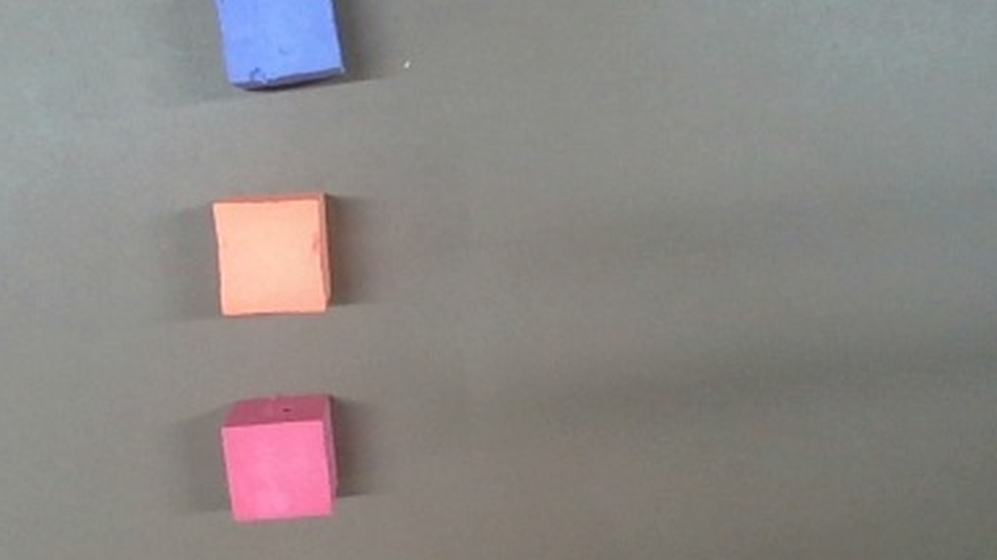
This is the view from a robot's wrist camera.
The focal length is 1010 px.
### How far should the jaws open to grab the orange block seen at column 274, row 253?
6.1 cm

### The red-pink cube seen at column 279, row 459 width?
6.5 cm

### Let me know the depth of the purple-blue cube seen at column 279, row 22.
53.5 cm

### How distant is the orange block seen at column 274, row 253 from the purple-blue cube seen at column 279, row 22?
12.3 cm

